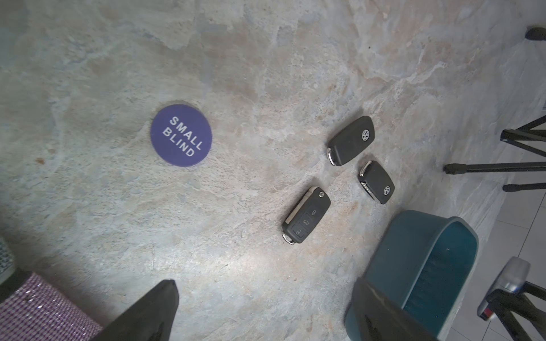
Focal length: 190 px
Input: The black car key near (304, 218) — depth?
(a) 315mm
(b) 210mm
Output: (b) 210mm
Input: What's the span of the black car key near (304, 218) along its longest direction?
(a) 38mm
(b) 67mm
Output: (b) 67mm
